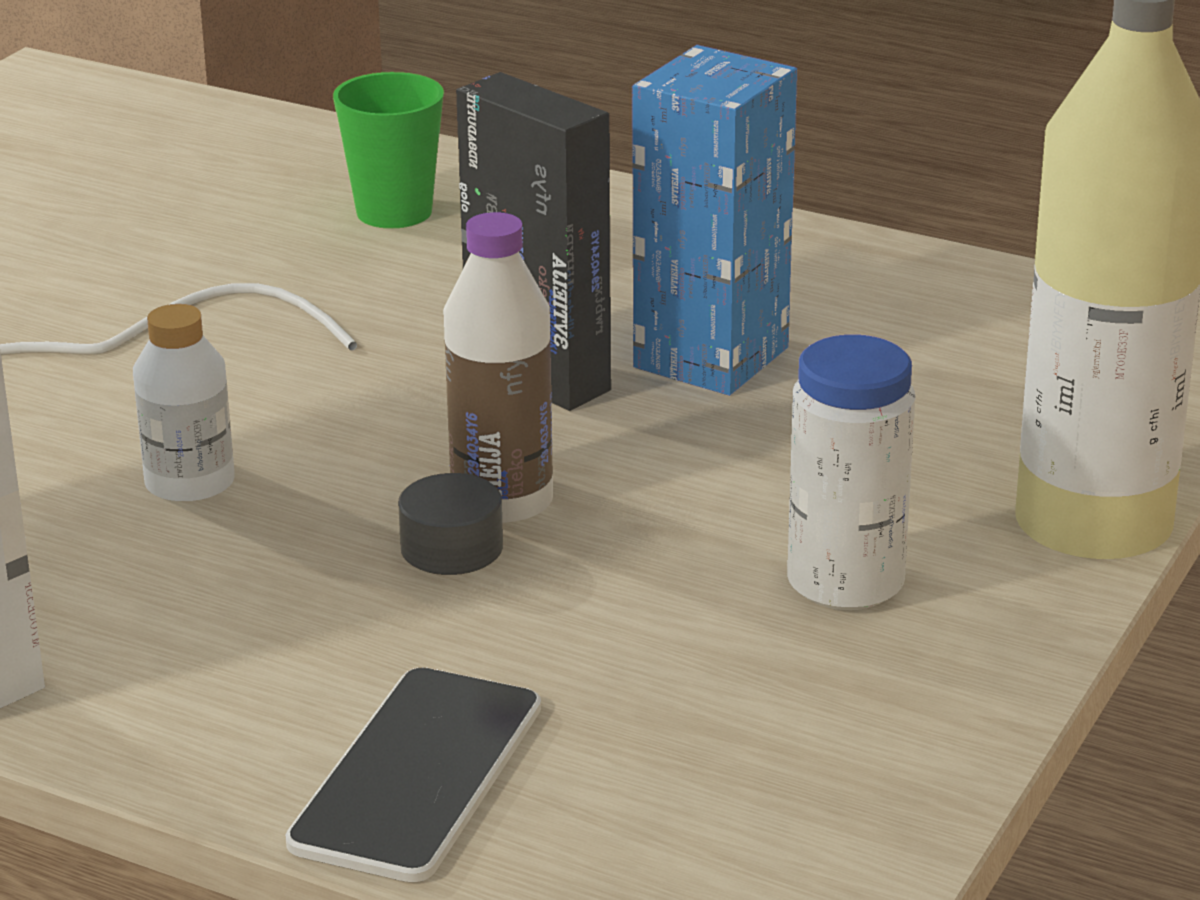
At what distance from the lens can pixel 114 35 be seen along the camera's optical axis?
7.996 feet

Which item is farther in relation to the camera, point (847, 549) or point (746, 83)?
point (746, 83)

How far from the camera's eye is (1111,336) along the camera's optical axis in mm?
1443

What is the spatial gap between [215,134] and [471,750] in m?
0.797

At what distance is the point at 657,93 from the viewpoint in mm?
1602

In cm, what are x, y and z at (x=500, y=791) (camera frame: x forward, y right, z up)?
(133.5, -4.8, -16.5)

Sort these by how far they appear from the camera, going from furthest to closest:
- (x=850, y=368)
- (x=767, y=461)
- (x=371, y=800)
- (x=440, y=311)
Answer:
(x=440, y=311), (x=767, y=461), (x=850, y=368), (x=371, y=800)

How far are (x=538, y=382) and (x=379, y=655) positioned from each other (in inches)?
7.22

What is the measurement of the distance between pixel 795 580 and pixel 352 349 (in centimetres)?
38.6

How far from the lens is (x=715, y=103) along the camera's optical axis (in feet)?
5.199

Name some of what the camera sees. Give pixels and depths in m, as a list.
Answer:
- box (557, 206): 1.594 m

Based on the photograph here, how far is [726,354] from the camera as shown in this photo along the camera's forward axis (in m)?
1.659

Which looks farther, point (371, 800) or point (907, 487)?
point (907, 487)

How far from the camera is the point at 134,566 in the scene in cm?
151.2

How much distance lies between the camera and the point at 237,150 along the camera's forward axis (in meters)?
1.992

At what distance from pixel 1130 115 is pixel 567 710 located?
1.357 feet

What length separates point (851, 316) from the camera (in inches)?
69.35

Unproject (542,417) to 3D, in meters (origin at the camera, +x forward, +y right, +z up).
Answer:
(1.530, -0.032, 0.018)
